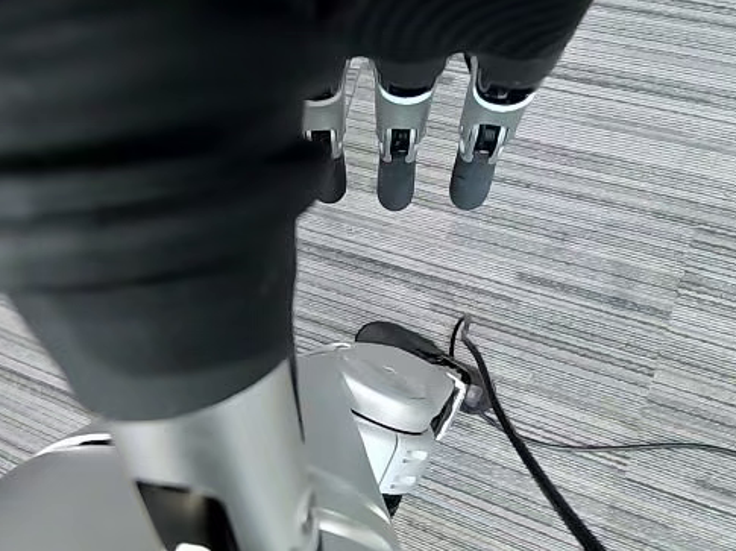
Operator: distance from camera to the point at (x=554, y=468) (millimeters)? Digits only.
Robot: 562
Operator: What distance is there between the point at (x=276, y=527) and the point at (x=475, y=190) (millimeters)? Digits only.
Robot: 140
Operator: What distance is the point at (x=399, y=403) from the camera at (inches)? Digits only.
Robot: 12.2
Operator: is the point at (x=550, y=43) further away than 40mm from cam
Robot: Yes
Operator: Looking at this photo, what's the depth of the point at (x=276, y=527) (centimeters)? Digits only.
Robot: 7.5
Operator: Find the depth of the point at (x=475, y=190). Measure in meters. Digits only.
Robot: 0.181
